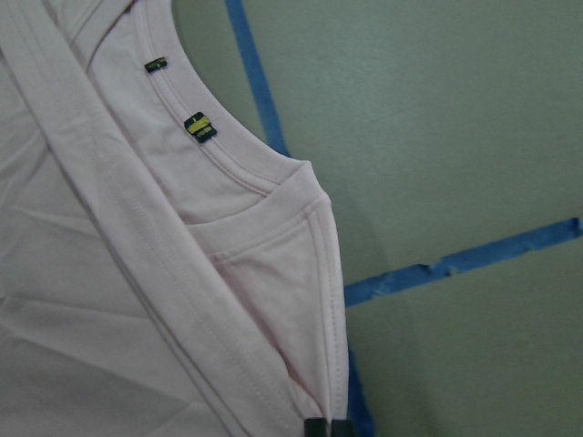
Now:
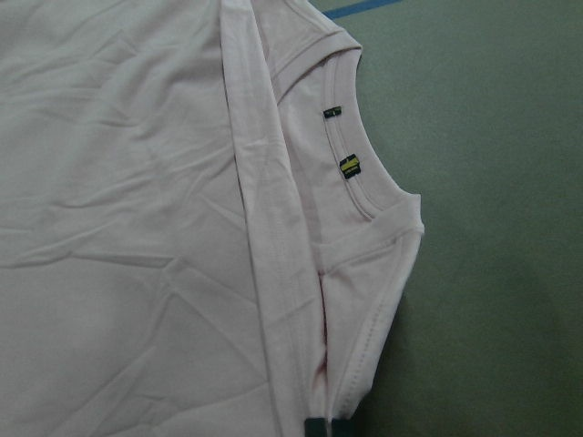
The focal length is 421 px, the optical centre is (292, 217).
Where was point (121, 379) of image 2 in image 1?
out of view
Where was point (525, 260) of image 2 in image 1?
out of view
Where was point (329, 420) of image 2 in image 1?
moved
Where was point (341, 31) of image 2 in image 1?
out of view
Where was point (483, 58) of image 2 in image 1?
out of view
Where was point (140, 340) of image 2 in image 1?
out of view
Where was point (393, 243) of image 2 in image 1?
moved
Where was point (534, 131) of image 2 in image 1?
out of view
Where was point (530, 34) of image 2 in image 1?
out of view
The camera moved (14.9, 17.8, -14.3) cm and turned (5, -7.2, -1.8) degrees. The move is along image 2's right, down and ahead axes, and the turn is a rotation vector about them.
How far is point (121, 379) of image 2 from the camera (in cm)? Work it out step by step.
Match in image 1: out of view, so can't triangulate
Depth ≈ 23.1 cm
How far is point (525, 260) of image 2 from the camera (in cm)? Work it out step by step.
Match in image 1: out of view, so can't triangulate
Depth ≈ 23.2 cm
